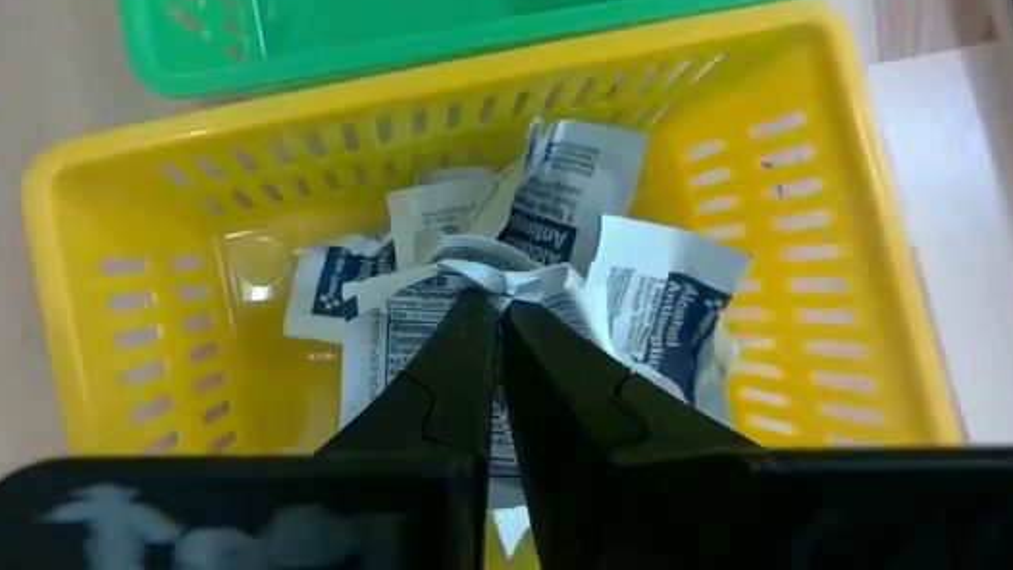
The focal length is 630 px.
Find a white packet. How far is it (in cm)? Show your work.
Position in the image: (357, 259)
Edges: (329, 341), (352, 235)
Size in pixels = sqrt((352 - 329)**2 + (341 - 235)**2) = 108 px
True size ~ 2.5 cm
Depth = focal length * true size / size in pixels = 630 * 2.5 / 108 = 14.6 cm
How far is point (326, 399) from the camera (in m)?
0.162
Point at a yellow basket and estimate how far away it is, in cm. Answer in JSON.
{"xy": [180, 205], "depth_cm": 13.8}
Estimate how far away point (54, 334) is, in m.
0.107
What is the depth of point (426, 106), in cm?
12.3
